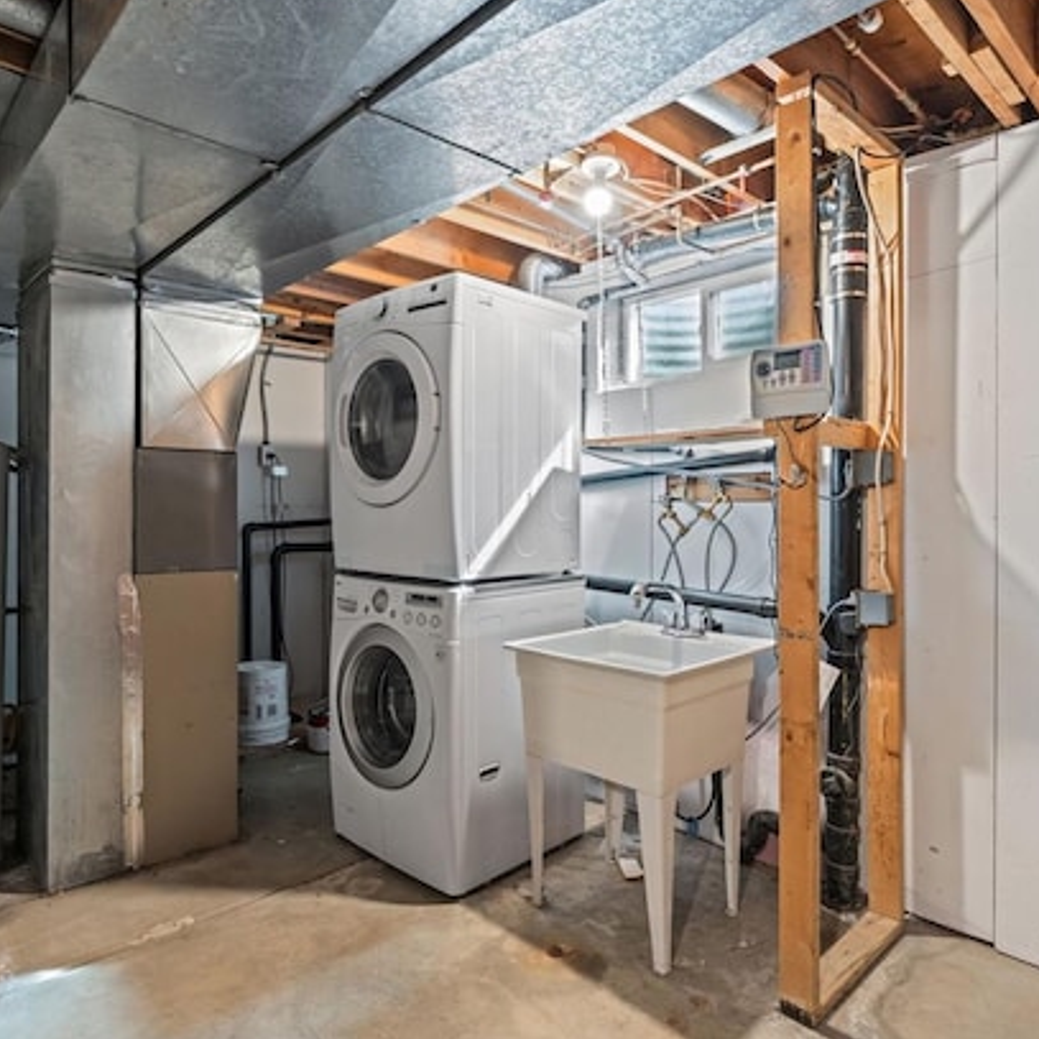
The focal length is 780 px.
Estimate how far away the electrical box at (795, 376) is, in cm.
187.7
